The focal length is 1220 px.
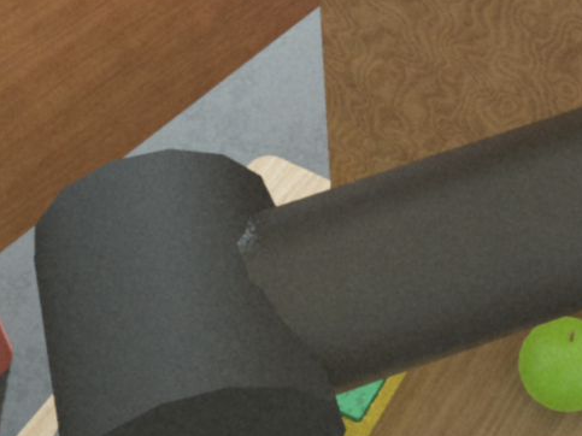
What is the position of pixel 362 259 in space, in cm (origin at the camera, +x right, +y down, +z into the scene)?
(2.4, 1.4, 41.2)

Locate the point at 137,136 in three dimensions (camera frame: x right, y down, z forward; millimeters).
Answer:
(-168, -89, 1351)

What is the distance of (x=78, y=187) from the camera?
0.439m

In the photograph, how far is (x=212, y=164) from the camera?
443 mm

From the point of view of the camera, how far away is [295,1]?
56.73 inches

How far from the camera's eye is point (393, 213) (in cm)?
41.8

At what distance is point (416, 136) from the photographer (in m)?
0.807

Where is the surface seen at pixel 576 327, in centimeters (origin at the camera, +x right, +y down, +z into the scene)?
(19.0, 7.3, 80.6)

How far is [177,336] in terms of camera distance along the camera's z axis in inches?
15.36

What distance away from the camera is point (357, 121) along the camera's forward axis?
2.745ft

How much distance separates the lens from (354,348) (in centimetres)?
41.6

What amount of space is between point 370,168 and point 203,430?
19.33 inches

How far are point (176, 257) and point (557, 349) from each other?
0.447 meters

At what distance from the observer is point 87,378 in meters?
0.396
